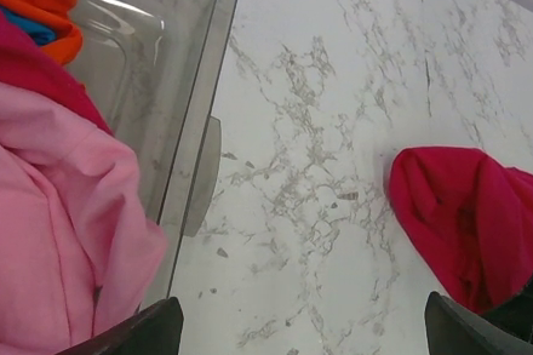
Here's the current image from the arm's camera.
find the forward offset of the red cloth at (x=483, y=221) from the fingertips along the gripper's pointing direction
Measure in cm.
24.6 cm
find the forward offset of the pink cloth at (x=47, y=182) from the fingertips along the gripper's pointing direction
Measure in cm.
14.3 cm
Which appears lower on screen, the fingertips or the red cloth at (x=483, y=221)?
The fingertips
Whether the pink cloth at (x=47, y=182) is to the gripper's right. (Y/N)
N
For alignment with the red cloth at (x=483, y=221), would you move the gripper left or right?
Right
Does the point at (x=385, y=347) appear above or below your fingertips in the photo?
Below
